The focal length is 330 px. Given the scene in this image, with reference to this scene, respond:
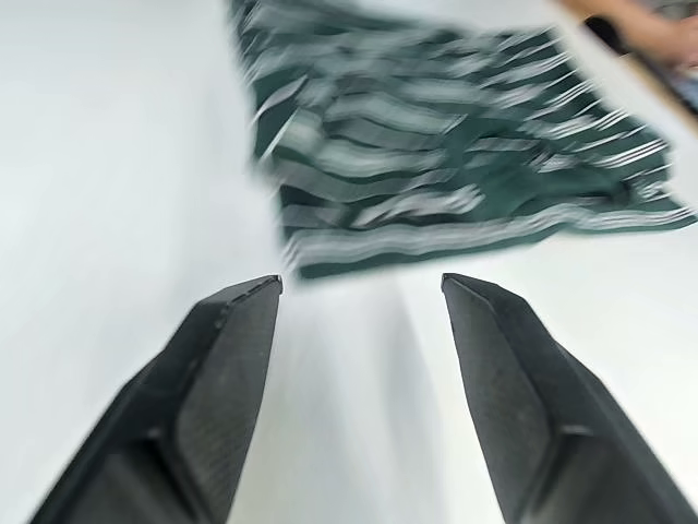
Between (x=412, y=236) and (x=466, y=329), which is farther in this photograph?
(x=412, y=236)

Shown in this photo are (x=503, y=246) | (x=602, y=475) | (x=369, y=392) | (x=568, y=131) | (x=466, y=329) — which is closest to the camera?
(x=602, y=475)

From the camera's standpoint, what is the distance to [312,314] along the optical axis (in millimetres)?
129

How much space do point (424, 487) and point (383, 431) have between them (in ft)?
0.07

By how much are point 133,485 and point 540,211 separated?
213mm

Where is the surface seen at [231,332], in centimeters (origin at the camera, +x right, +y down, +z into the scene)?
(-2.4, 1.1, 6.6)

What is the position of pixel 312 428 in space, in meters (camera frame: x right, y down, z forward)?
(-0.013, 0.049, 0.107)

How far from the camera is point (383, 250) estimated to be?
0.498ft

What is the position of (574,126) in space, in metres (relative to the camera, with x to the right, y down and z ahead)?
(0.171, -0.116, 0.256)

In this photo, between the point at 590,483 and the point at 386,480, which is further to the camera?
the point at 386,480

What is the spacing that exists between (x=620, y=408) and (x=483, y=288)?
0.03m

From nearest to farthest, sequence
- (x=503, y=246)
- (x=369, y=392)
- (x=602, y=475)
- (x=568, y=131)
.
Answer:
1. (x=602, y=475)
2. (x=369, y=392)
3. (x=503, y=246)
4. (x=568, y=131)

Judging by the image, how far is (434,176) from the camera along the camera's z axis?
186 millimetres

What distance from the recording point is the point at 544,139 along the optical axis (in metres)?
0.24

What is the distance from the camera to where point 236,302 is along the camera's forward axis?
0.07 m

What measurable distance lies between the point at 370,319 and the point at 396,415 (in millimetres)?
37

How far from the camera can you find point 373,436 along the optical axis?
0.11m

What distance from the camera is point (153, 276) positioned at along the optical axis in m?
0.12

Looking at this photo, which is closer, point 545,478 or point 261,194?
point 545,478

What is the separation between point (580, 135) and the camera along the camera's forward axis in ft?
0.82

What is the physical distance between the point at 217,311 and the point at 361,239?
3.67 inches

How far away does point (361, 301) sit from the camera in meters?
0.14

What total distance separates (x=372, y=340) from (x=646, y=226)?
0.21m
